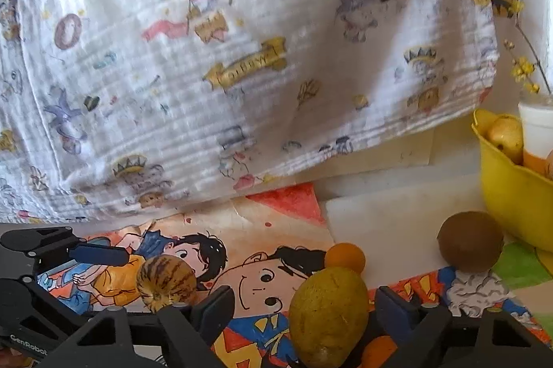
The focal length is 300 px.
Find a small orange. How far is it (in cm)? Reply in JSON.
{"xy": [345, 257], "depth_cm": 24.1}
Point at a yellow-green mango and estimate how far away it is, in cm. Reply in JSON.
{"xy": [329, 317], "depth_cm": 17.2}
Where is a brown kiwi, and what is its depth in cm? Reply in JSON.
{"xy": [471, 241], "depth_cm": 22.3}
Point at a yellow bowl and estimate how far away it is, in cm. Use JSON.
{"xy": [541, 203], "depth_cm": 20.0}
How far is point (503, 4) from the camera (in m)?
0.231
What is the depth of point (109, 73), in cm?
19.2
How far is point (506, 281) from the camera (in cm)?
22.1
